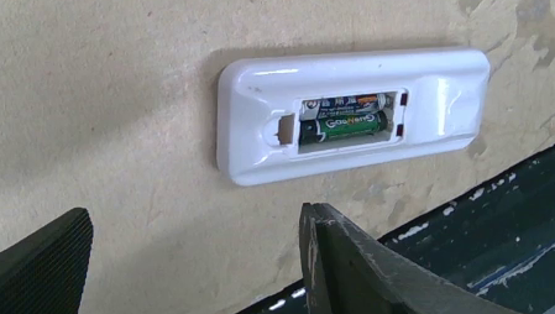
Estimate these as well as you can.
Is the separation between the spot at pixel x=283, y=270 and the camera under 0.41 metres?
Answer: yes
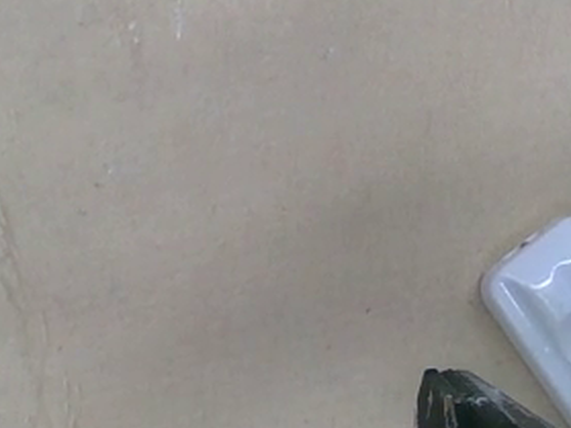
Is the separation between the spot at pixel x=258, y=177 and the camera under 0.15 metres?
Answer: no
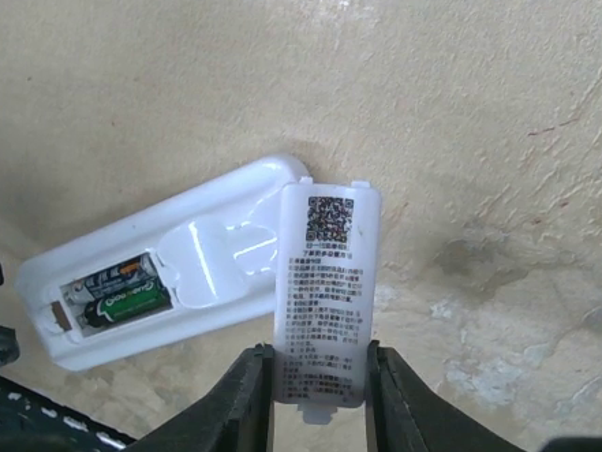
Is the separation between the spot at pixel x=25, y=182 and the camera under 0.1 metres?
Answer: no
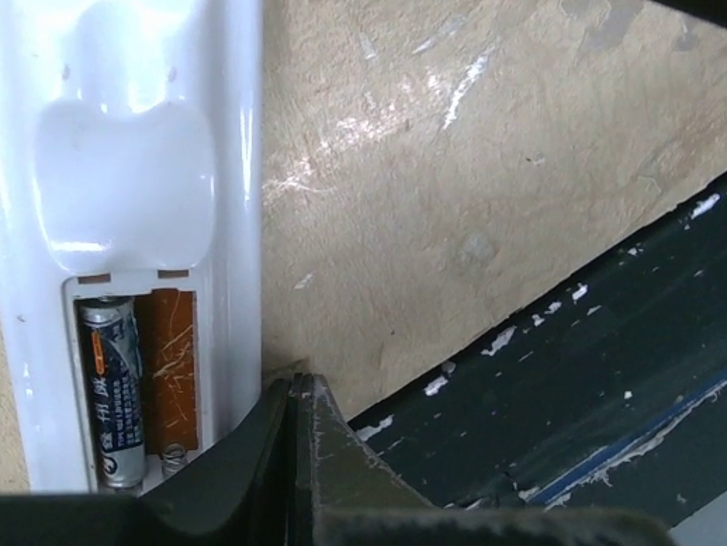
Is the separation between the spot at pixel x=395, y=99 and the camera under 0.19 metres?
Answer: yes
